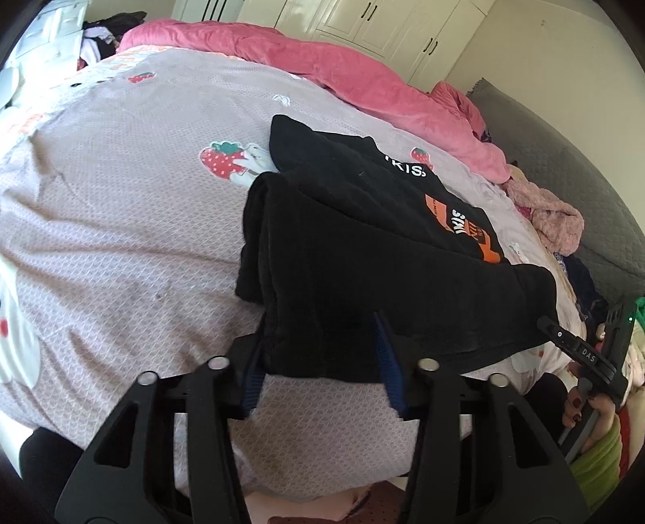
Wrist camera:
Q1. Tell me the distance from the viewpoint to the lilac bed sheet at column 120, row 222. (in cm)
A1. 13.0 centimetres

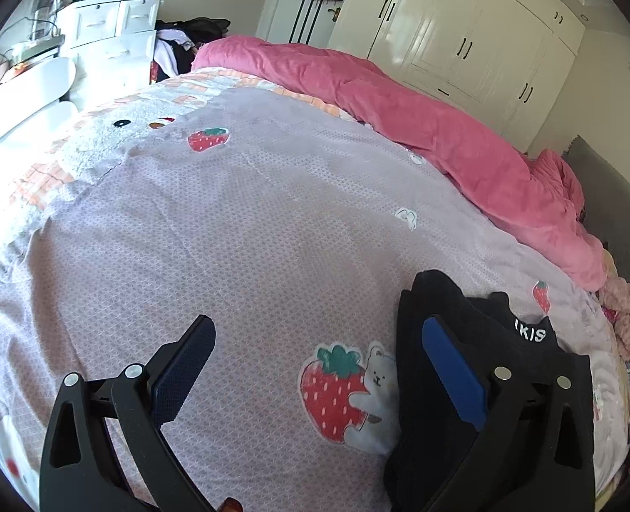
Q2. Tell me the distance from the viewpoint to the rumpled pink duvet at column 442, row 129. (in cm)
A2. 45.4 centimetres

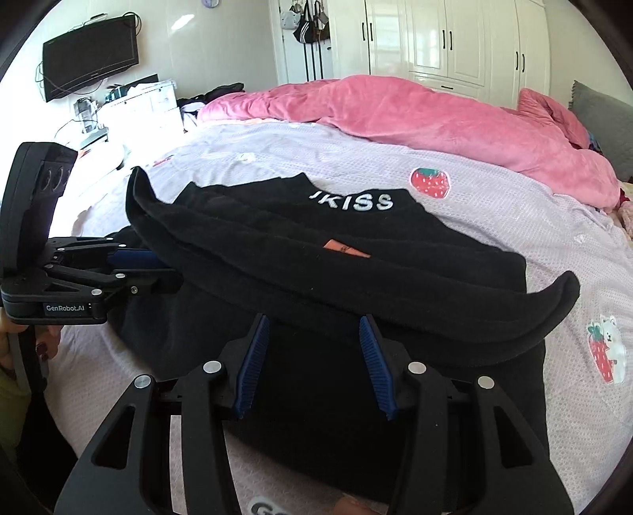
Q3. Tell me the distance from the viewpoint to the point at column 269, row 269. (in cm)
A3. 15.4 centimetres

